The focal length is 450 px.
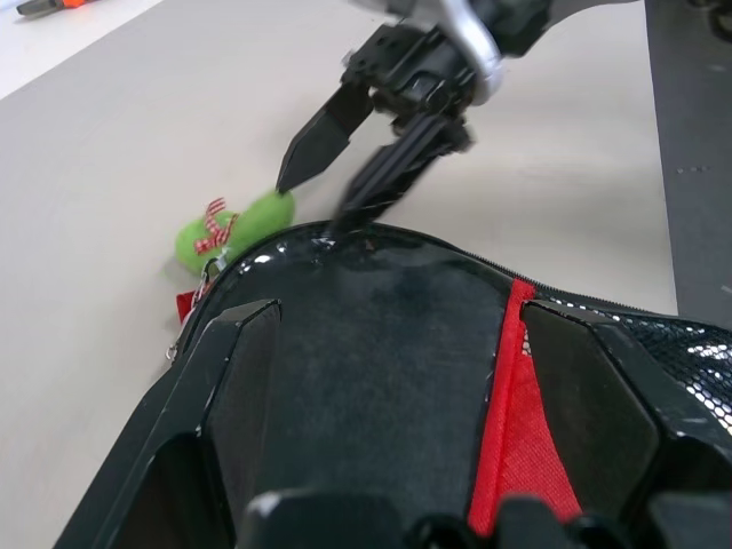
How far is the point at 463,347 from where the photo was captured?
8.62 inches

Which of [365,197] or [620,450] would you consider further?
[365,197]

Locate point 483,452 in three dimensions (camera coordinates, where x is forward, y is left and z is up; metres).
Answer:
(0.186, -0.049, -0.073)

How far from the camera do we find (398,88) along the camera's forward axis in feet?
0.67

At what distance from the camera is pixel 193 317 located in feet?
0.75

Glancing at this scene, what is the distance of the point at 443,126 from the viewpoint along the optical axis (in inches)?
8.05

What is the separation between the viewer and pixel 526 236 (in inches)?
10.87

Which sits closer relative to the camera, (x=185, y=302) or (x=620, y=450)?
(x=620, y=450)

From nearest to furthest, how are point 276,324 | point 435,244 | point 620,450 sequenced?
point 620,450 → point 276,324 → point 435,244

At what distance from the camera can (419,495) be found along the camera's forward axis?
179mm

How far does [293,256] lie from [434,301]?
0.268 feet

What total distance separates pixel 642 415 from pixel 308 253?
0.680 feet

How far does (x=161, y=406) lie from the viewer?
2.46 inches

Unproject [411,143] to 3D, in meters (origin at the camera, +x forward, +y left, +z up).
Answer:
(0.203, -0.021, 0.061)

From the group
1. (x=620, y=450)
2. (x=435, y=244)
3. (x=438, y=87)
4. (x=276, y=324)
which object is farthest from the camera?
(x=435, y=244)

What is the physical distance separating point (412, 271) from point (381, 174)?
6.5 cm

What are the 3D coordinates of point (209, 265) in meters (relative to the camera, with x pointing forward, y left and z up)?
(0.250, 0.086, 0.006)

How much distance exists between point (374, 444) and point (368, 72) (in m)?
0.17

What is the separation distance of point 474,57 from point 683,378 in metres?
0.16

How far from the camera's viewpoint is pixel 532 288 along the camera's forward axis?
23.3cm

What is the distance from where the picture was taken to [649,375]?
67 mm

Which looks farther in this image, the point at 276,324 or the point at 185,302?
the point at 185,302

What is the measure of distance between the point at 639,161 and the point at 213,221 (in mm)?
295
